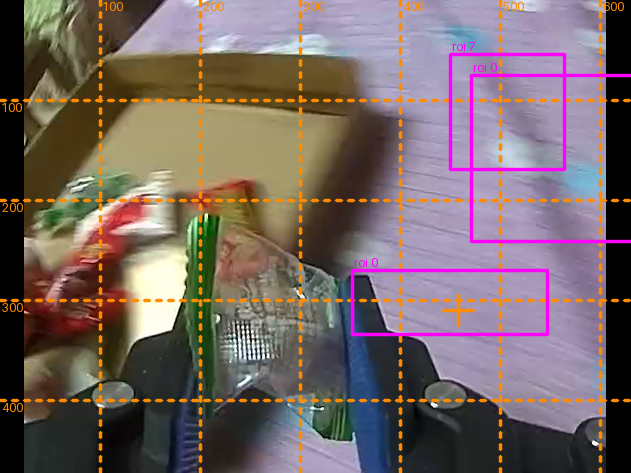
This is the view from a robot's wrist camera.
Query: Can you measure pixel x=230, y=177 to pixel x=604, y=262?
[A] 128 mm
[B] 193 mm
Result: [B] 193 mm
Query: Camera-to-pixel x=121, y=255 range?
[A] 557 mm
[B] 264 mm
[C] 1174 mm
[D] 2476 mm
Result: [B] 264 mm
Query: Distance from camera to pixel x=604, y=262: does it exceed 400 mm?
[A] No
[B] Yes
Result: [A] No
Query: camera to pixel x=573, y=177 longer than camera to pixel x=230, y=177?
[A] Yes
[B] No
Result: [B] No
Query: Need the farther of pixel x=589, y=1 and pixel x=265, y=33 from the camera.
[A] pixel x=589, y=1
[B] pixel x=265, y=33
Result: [B] pixel x=265, y=33
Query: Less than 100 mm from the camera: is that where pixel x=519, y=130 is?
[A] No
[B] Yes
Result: [A] No
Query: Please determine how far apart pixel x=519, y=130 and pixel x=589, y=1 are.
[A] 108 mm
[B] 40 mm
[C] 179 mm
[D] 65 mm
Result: [A] 108 mm
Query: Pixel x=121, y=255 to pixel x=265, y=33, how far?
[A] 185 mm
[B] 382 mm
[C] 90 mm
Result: [A] 185 mm
